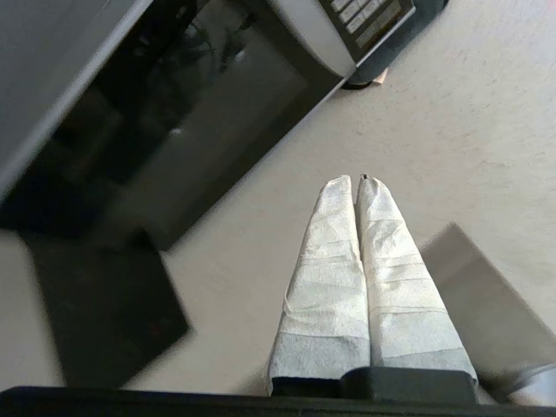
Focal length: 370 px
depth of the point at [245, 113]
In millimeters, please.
438 mm
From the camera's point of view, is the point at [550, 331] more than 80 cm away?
No
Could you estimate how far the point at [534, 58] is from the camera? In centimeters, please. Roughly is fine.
39 cm
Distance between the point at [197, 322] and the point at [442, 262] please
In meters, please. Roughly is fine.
0.37 m
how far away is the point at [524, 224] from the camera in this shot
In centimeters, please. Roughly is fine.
37 cm
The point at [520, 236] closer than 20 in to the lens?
Yes
